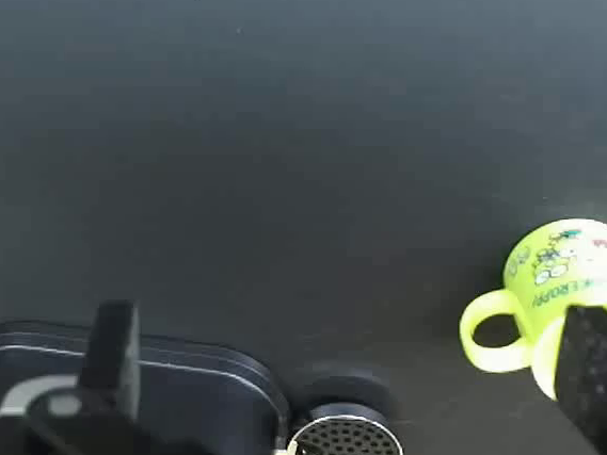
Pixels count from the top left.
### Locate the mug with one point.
(x=559, y=274)

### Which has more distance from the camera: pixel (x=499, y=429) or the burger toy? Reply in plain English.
I don't see the burger toy anywhere in the frame.

